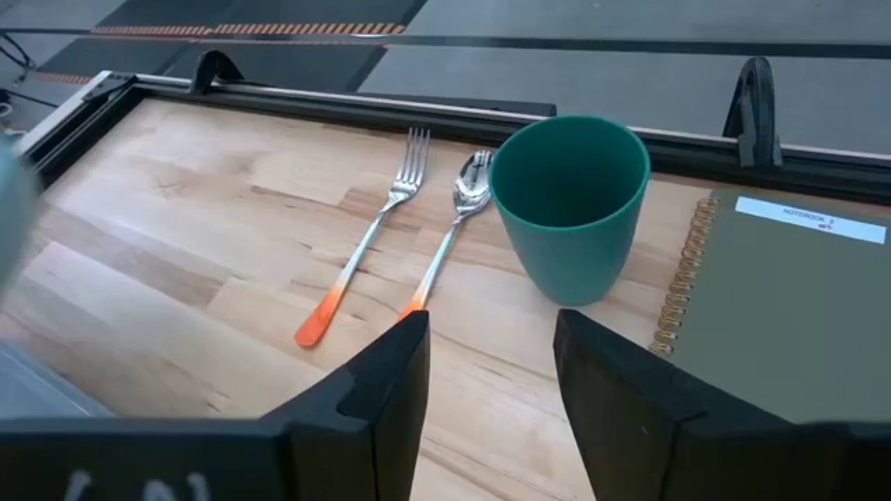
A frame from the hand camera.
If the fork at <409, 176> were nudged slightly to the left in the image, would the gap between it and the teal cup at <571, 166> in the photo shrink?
no

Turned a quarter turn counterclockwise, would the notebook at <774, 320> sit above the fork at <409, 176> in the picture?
yes

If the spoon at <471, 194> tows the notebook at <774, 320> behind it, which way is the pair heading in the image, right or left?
left

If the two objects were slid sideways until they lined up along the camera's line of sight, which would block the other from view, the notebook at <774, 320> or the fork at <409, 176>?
the notebook

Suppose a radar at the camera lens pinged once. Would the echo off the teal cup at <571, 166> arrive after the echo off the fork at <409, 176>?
no

